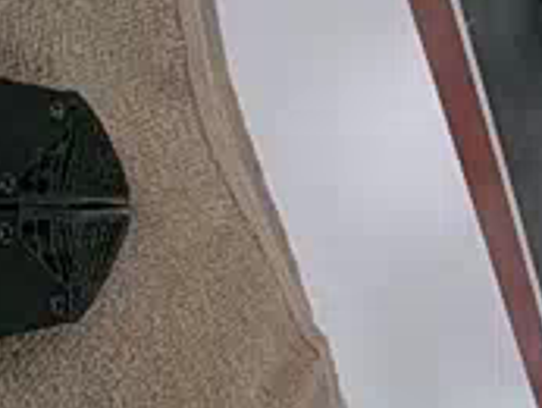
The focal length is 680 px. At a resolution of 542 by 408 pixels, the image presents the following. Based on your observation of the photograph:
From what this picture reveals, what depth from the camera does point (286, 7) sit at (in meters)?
0.318

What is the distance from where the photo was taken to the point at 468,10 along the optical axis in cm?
300.2

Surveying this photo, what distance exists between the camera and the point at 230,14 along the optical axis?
0.934 feet

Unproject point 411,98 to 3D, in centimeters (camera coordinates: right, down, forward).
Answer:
(8.8, -6.5, 41.2)

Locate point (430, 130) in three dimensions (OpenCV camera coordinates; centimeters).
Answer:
(10.4, -4.8, 42.9)

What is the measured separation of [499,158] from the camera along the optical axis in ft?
10.073

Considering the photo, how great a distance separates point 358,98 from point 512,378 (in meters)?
0.266

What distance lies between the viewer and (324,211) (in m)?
0.322

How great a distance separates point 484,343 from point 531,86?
357.9 cm

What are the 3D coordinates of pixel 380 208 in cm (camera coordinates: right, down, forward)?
(6.0, 0.3, 36.6)

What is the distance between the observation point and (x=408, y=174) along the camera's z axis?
397mm

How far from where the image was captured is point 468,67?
2870 millimetres

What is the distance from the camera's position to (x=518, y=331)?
9.644ft

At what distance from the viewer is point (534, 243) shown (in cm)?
333.1
